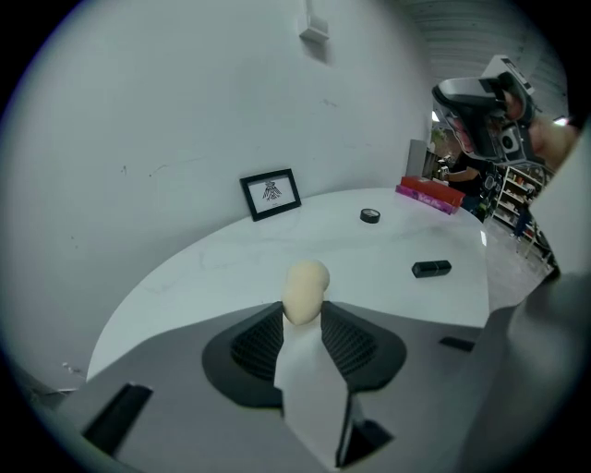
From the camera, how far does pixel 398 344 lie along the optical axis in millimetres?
45

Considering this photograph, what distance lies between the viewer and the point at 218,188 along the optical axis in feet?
1.01

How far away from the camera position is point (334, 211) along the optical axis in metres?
0.38

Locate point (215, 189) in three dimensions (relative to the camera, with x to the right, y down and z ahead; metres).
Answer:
(-0.202, -0.113, 0.303)

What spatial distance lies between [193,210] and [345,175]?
0.55 metres

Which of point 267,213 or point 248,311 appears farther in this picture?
point 267,213

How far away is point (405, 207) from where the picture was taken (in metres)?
0.39

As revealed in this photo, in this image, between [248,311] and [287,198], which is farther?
[287,198]

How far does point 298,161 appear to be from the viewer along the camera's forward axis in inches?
15.67

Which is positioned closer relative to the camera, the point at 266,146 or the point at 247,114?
the point at 247,114

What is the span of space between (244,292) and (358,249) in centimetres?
20.9

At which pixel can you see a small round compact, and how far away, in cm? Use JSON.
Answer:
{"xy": [370, 215], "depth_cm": 31.3}

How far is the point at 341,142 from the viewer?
1.489 ft

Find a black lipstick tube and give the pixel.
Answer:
[432, 270]

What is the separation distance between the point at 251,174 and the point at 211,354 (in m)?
0.37

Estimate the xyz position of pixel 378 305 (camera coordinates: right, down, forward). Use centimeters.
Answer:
(10.5, 9.2, 15.8)

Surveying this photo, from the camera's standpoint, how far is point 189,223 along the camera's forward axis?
29.7 centimetres

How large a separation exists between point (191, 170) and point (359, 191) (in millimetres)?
556

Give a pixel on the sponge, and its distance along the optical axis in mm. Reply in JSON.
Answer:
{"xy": [304, 291], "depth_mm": 113}

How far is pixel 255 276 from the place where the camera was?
21.1cm
